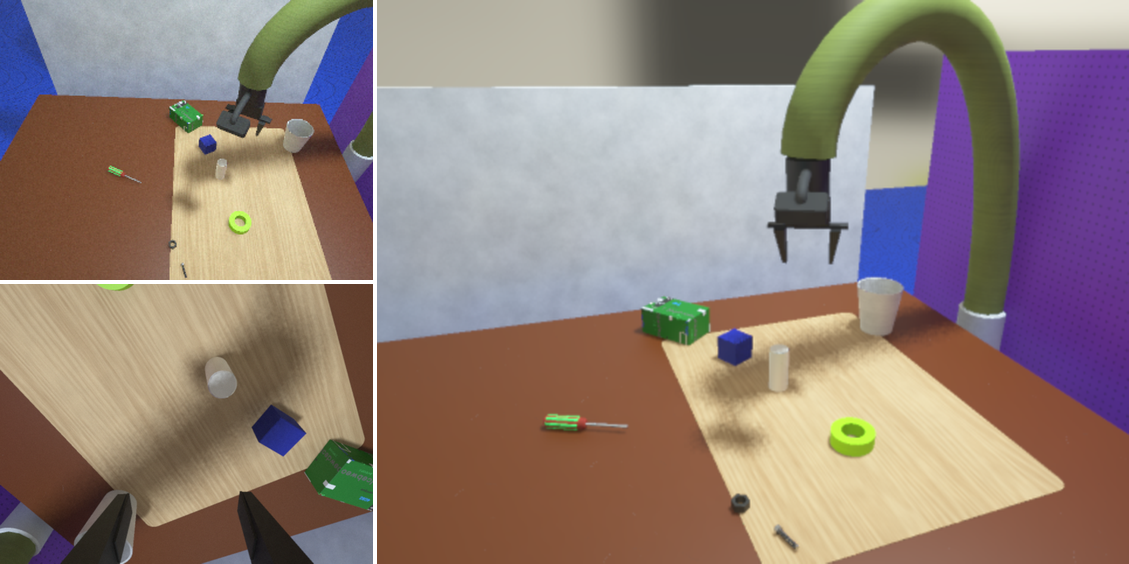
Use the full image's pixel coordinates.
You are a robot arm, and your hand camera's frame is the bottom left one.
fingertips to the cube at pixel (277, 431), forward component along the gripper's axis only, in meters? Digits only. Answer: 0.154
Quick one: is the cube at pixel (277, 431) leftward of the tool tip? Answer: no
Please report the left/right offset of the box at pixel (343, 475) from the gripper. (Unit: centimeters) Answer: right: 21.4
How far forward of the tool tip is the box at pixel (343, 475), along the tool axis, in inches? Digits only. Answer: 5.6
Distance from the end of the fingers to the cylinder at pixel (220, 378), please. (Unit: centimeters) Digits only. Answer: 14.0
